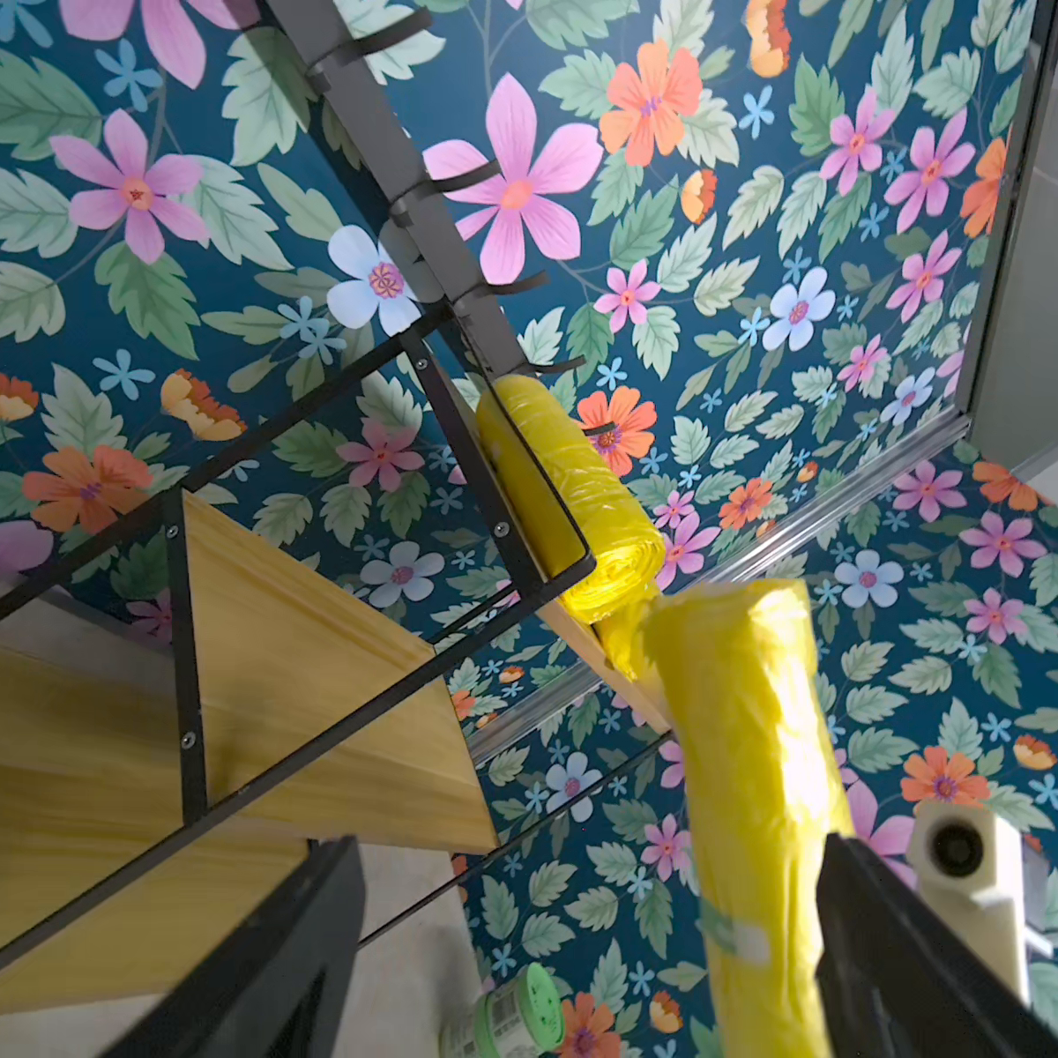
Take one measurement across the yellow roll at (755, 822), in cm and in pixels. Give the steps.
Physical span ≈ 4.6 cm
Opposite edges: (692, 834), (846, 805)
Apparent span = √((846 − 692)² + (834 − 805)²) = 157 px
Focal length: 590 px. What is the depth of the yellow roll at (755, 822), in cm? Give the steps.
Depth = focal length × physical span ÷ apparent span = 590 × 4.6 ÷ 157 = 17.3 cm
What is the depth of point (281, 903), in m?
0.08
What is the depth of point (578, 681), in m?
0.90
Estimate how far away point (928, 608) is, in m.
0.81
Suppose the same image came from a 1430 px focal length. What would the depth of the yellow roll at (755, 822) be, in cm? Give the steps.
Depth = focal length × physical span ÷ apparent span = 1430 × 4.6 ÷ 157 = 41.9 cm
